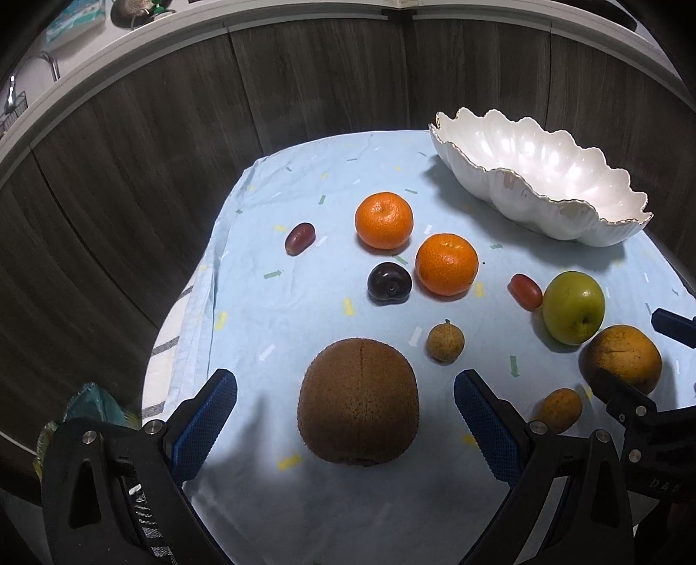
### If this photo were rotated 180 degrees, would the green apple end up to the left or right of the dark plum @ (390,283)?
left

### If the dark plum were pushed straight away from the green apple, which way would it move from the camera's view, right or left?
left

